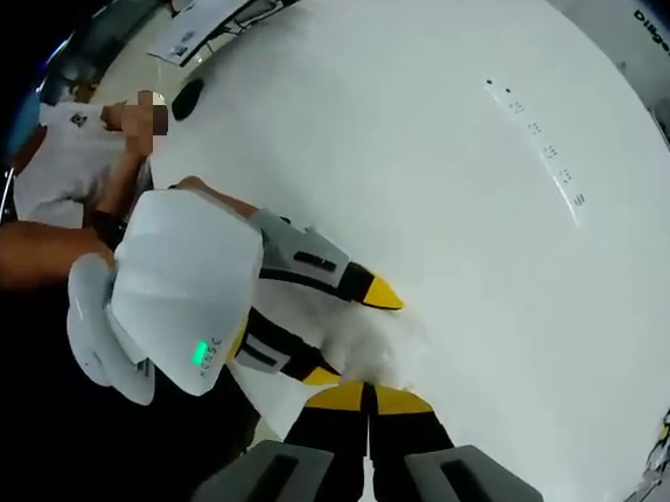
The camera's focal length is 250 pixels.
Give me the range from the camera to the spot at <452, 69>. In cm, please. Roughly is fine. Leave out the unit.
29

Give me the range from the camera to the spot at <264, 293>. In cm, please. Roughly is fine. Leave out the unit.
33

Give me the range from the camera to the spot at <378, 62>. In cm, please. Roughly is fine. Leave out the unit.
31

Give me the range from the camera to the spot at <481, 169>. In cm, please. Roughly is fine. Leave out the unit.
27

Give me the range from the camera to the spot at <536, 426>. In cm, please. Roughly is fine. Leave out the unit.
22

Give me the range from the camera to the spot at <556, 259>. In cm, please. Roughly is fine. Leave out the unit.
24

